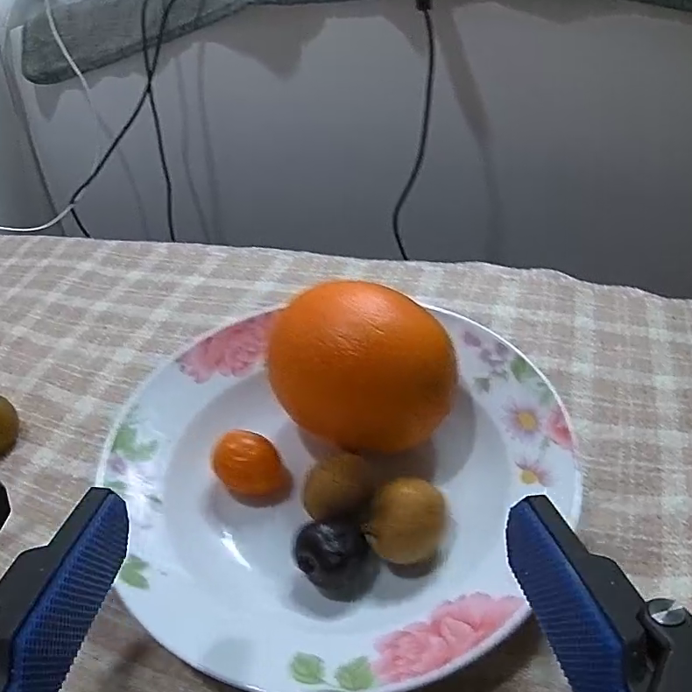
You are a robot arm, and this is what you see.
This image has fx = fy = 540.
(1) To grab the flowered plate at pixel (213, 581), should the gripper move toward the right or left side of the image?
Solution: left
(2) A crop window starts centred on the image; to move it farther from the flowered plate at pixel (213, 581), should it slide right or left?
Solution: right
